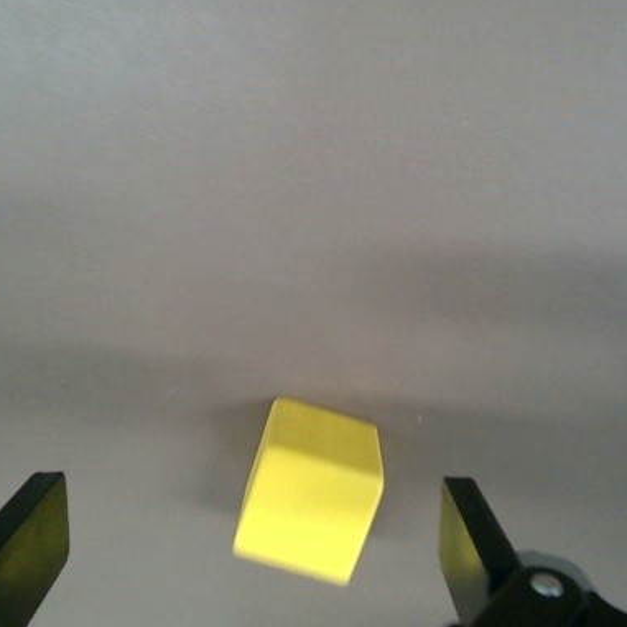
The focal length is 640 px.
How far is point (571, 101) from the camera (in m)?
0.257
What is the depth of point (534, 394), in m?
0.284
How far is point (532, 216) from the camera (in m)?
0.268
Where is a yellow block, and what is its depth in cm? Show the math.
Location: (318, 481)
Edge pixels: (290, 569), (337, 413)
Size in pixels = √((337 − 290)² + (569 − 413)²) = 163 px
Real size ≈ 6.7 cm
Depth = focal length × real size / size in pixels = 640 × 6.7 / 163 = 26.3 cm
